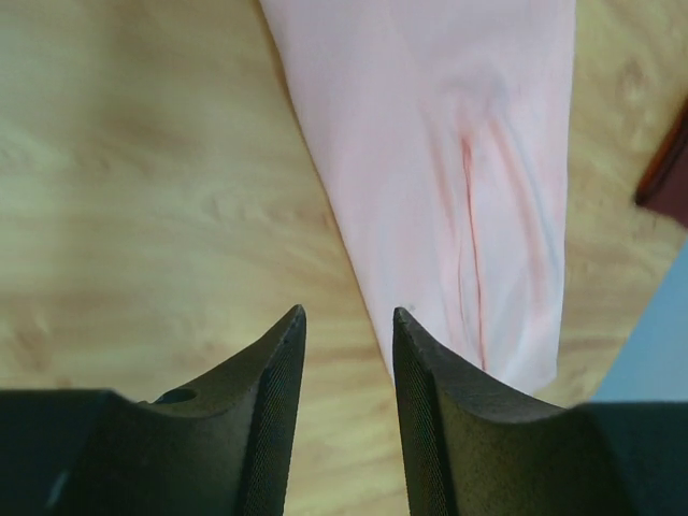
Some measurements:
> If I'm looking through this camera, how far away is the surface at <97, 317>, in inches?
8.7
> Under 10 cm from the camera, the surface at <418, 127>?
no
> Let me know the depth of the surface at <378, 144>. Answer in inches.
10.1
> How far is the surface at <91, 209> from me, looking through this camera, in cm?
19.9
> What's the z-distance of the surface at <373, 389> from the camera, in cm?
37.7
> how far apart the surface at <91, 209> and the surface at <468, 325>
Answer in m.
0.324
